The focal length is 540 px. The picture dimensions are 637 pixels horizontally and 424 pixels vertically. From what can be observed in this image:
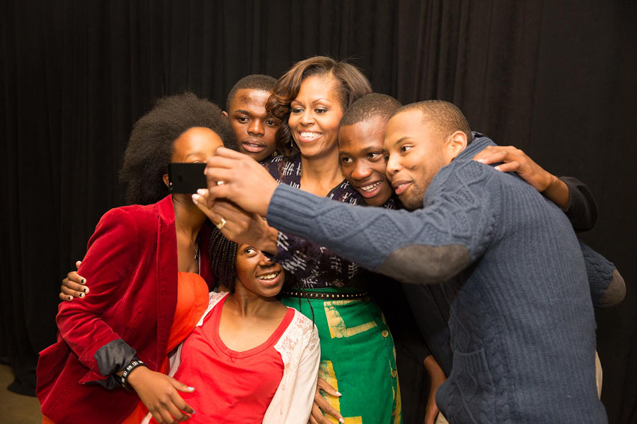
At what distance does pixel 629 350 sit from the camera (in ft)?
7.86

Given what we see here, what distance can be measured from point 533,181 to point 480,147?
0.59 feet

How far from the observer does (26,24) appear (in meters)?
4.23

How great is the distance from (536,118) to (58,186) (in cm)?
359

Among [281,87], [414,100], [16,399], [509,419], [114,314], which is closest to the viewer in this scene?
[509,419]

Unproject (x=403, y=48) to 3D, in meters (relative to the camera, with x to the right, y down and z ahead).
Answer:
(0.41, -0.80, 2.64)

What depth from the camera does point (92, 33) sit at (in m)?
3.92

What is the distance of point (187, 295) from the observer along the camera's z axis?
1805 mm

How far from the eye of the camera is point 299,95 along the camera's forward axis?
198 centimetres

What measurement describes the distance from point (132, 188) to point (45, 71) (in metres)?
2.76

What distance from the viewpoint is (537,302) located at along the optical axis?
3.64ft

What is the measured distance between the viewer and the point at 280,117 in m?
2.11

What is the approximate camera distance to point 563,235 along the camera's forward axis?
1.19 meters

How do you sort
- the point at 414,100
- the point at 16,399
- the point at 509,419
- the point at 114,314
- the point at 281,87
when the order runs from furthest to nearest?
1. the point at 16,399
2. the point at 414,100
3. the point at 281,87
4. the point at 114,314
5. the point at 509,419

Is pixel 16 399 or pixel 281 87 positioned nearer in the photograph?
pixel 281 87

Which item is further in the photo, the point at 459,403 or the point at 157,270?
the point at 157,270

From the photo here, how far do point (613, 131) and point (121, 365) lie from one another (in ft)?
7.06

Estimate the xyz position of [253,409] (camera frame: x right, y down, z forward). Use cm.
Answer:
(-20, 62, 169)

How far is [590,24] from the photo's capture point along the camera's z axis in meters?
2.30

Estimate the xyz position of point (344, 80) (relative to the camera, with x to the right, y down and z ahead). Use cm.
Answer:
(10, -48, 196)

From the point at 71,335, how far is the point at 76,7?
322 cm

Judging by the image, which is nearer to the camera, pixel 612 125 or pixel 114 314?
pixel 114 314

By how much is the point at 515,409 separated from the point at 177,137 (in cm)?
139
